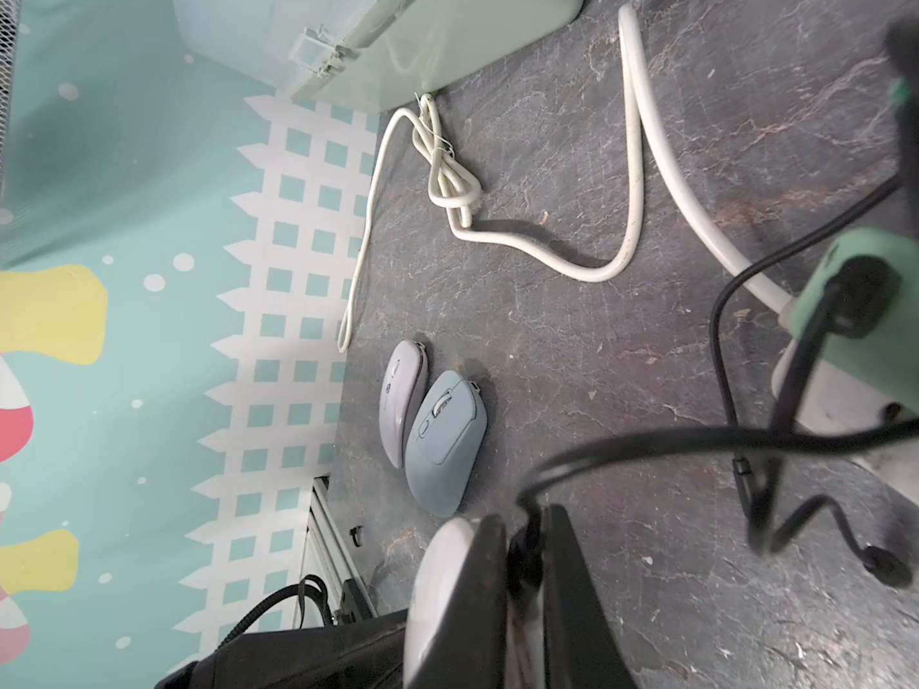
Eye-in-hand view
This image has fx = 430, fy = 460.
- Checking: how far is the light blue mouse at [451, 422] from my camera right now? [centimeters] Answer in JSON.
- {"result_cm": 30.6}
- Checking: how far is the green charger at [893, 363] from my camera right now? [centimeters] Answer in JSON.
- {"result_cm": 7.8}
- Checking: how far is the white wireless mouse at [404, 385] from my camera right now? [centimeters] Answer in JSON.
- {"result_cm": 38.9}
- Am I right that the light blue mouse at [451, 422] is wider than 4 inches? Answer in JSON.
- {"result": false}
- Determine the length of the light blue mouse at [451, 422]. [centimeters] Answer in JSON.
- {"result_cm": 9.7}
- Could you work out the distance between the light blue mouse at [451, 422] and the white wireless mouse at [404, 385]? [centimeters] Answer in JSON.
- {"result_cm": 10.1}
